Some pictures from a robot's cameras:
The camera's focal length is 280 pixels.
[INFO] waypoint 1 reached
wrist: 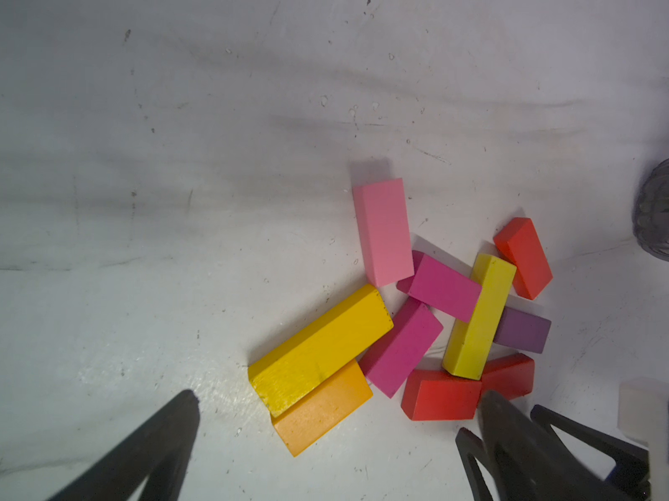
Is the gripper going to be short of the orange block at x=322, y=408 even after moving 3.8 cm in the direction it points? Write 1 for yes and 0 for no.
1
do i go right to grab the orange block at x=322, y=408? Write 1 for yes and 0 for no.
0
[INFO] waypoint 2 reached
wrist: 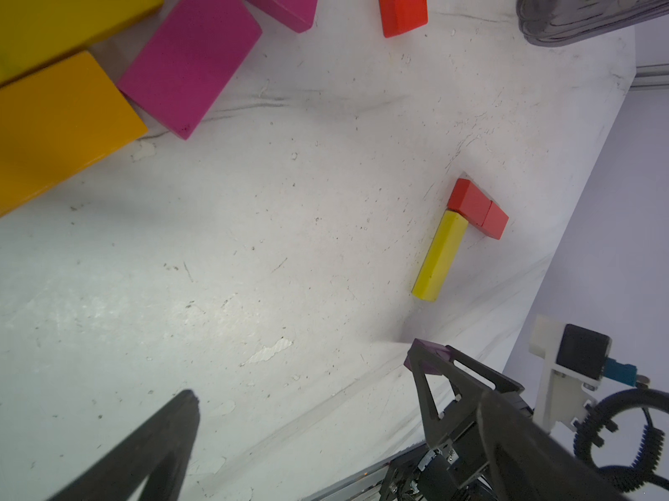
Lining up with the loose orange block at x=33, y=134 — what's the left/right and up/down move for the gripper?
left 10.6 cm, then up 7.7 cm
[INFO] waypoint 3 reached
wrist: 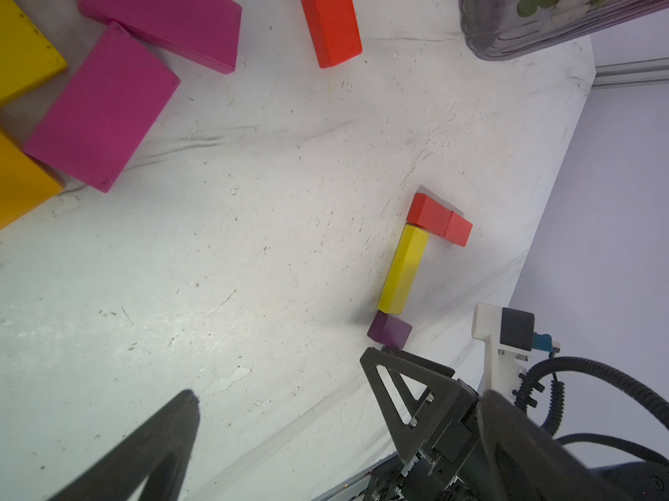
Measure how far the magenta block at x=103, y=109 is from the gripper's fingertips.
14.5 cm
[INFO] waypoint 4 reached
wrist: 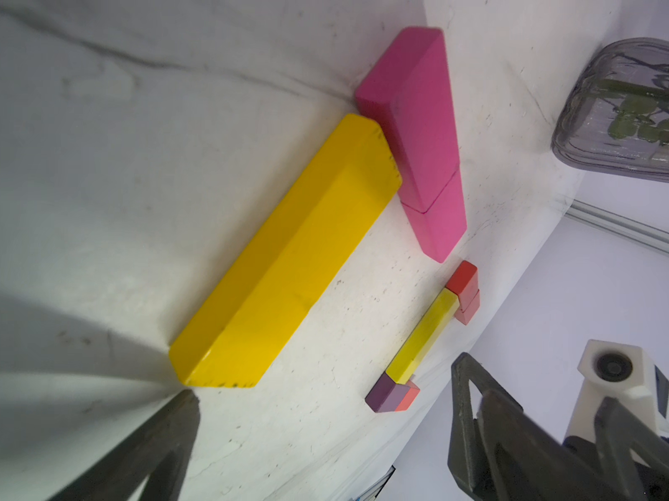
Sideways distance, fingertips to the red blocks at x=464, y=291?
right 11.0 cm
